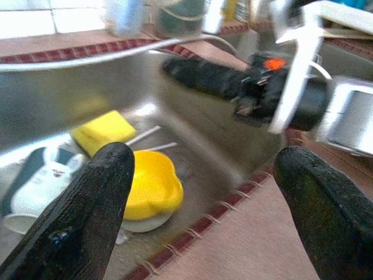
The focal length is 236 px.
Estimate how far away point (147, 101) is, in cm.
48.2
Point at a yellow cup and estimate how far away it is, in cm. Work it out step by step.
Pixel: (148, 186)
Edge pixels: (151, 217), (161, 153)
Apparent span = √((161 − 151)² + (217 − 153)²) = 65 px
Actual span ≈ 9.2 cm
Depth = focal length × actual span ÷ apparent span = 236 × 9.2 ÷ 65 = 33.4 cm
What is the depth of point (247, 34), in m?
0.565
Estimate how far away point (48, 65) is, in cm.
32.4
